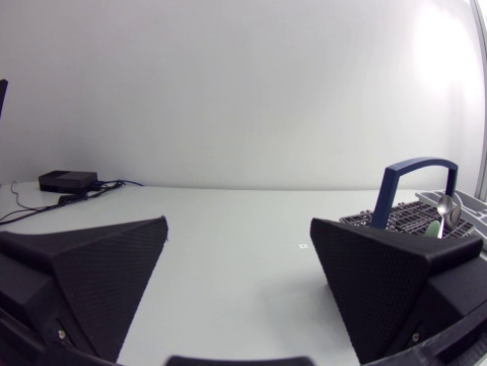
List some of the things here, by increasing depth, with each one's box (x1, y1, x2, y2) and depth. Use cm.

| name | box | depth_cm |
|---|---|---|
| blue handled basket | [340, 158, 474, 238] | 27.2 |
| black electronic box | [39, 171, 97, 194] | 64.6 |

